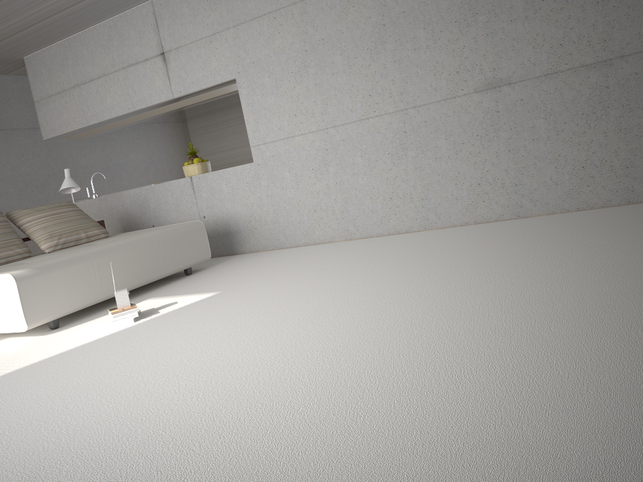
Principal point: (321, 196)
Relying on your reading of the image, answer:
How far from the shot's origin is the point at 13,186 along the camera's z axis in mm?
8286

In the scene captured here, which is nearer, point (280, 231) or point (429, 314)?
point (429, 314)

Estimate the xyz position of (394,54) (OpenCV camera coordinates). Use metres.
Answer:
(0.69, -1.35, 5.28)

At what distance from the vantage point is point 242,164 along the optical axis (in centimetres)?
1131

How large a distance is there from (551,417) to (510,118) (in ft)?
12.1

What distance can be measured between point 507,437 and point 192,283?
3.97m

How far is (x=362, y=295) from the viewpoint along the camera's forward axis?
3397 millimetres

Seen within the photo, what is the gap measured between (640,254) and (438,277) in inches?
43.7

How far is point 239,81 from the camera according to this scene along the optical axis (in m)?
6.14

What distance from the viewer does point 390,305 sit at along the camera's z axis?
3052 millimetres

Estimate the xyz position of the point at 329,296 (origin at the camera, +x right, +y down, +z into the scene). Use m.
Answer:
(0.05, 0.64, 3.54)

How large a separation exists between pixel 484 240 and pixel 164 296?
2700 millimetres

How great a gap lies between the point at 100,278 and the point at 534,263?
341 centimetres

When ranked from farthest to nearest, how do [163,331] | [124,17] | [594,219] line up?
[124,17] → [594,219] → [163,331]

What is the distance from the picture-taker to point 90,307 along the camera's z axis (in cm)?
501

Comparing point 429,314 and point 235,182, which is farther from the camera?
point 235,182

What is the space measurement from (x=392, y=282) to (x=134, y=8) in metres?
5.01

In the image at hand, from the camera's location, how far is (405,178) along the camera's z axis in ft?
17.8

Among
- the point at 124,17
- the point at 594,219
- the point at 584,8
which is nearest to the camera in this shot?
the point at 594,219

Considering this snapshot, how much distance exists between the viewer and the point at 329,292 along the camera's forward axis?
3.66m

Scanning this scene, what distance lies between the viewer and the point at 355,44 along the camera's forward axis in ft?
17.9

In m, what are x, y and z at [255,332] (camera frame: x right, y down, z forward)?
(-0.36, 0.75, 3.07)

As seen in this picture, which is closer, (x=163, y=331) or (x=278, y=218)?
(x=163, y=331)
